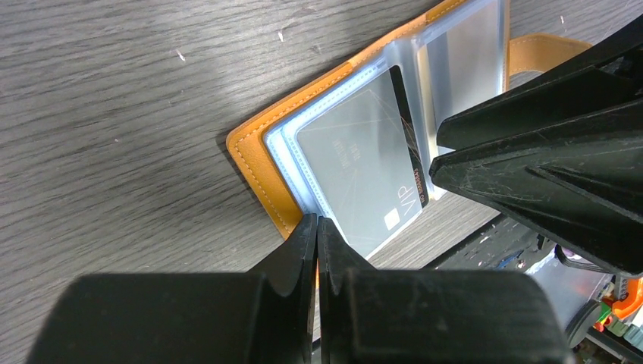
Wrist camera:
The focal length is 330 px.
> Give the depth of pixel (597, 114) relative to the camera. In centimeters, please. Tell me briefly.
Maybe 10.4 centimeters.
> What depth does the camera see pixel (189, 145) at, in centimeters? Tell me briefly.
Depth: 11.4 centimeters.
> How far off is pixel (369, 171) from whoever took this picture, in centimeters? Answer in a sentence.
It's roughly 15.1 centimeters from the lens.
